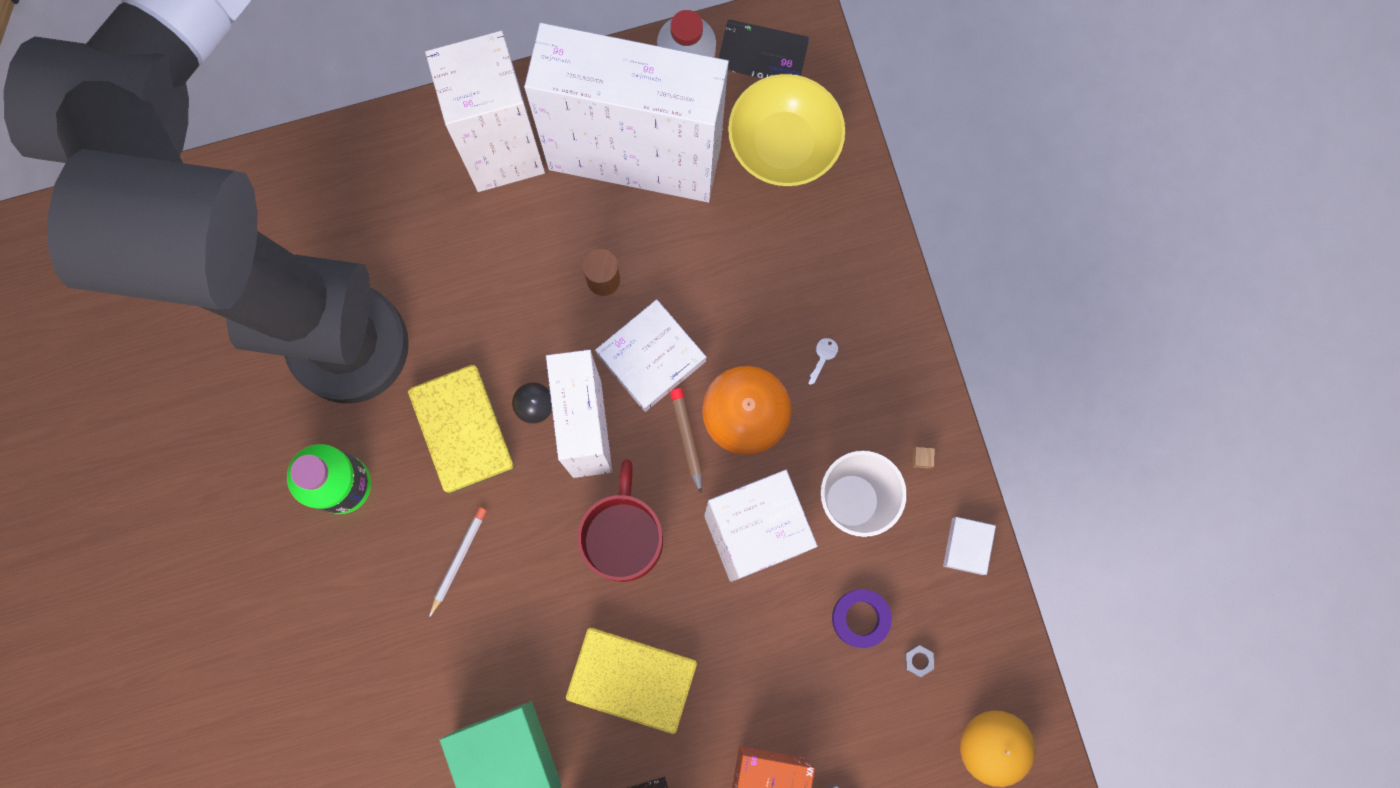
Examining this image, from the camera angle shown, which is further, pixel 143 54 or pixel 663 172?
pixel 663 172

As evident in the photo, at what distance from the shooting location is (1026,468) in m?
1.982

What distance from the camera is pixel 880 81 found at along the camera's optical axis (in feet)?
6.789

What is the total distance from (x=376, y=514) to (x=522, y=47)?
0.982 m

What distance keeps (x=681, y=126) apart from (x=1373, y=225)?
1.340 meters

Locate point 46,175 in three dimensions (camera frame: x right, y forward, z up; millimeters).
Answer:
(-964, 2027, 322)

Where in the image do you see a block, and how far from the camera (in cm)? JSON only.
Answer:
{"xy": [969, 546], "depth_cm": 130.6}

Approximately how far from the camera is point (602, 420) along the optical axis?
4.108 feet

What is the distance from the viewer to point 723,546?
1.182 m

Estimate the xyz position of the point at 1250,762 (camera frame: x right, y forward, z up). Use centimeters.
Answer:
(77.1, 192.3, -51.6)

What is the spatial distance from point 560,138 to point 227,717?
0.627 meters

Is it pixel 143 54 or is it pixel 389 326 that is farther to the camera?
pixel 389 326

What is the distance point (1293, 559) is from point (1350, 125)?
0.662 meters

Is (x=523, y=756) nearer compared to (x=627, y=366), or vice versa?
(x=523, y=756)

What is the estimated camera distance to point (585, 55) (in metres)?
1.163

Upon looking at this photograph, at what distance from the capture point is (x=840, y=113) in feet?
4.451

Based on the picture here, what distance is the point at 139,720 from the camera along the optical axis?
1.291m

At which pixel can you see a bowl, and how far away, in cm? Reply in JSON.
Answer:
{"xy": [786, 130], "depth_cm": 138.5}

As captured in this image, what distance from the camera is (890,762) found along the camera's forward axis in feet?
4.250
